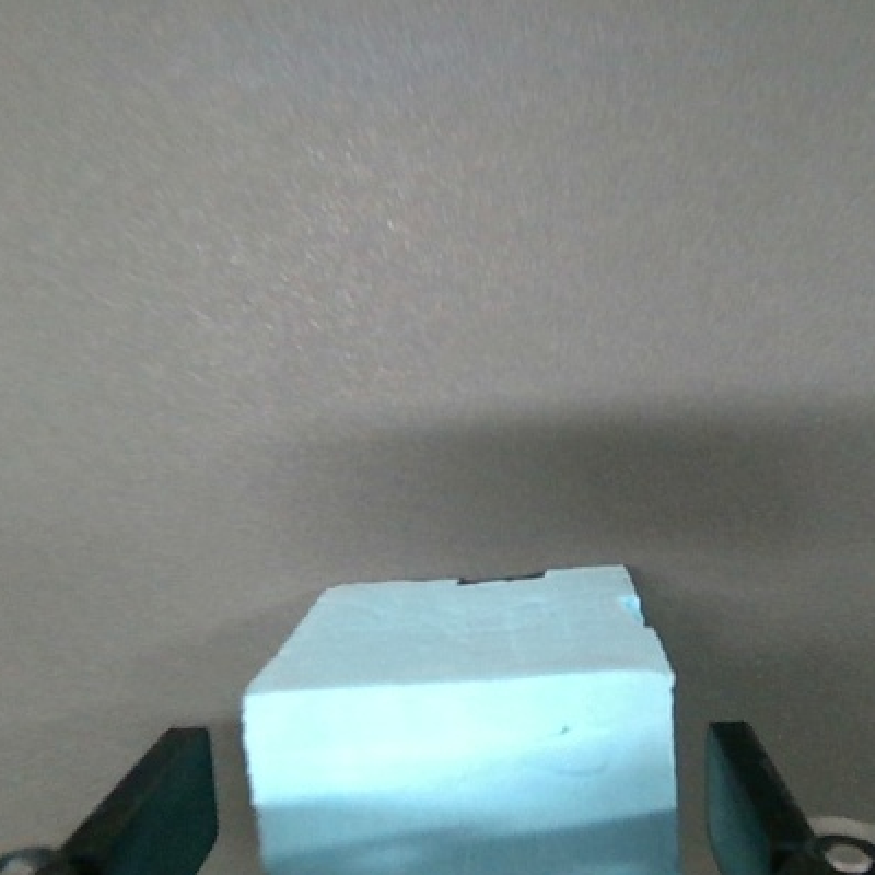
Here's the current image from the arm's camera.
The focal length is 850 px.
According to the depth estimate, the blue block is 11.6 cm from the camera.
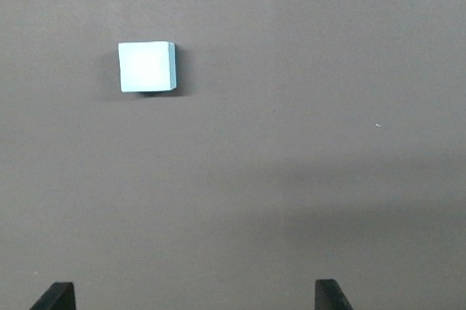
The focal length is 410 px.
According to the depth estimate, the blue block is 50.6 cm from the camera.
